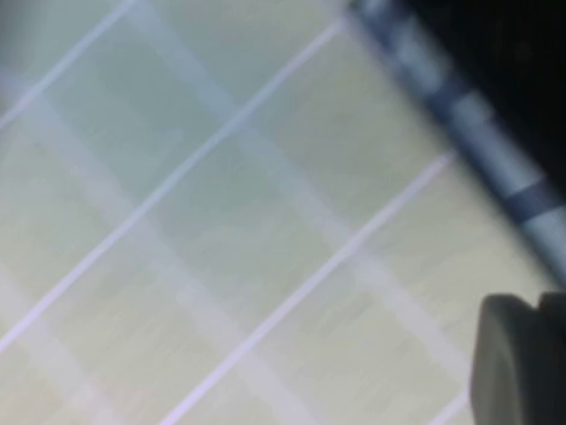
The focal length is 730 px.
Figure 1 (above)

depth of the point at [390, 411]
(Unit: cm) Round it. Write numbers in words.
nineteen centimetres
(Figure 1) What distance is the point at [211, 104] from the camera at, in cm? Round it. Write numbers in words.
twenty-one centimetres
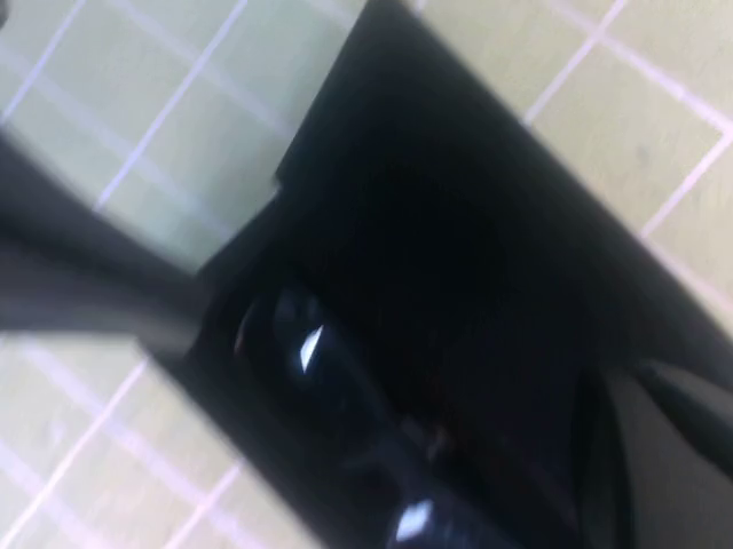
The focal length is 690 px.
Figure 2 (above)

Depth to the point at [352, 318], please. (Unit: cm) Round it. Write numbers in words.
twenty-two centimetres
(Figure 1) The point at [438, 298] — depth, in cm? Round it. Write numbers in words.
nineteen centimetres
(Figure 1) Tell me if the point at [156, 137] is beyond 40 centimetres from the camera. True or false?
false
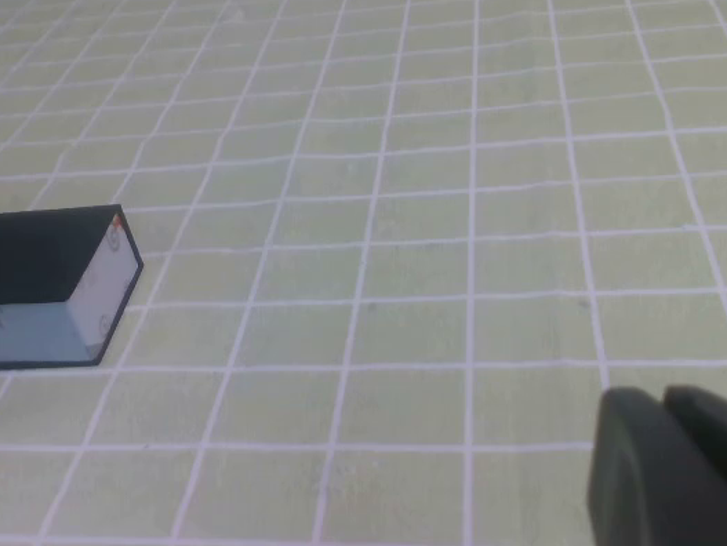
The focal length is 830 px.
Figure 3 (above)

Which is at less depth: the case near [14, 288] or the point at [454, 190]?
the case near [14, 288]
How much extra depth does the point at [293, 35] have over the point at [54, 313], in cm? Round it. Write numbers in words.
twenty-six centimetres
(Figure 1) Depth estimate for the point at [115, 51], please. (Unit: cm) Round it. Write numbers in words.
twenty-two centimetres
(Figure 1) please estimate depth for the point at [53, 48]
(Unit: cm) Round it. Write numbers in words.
twenty-two centimetres
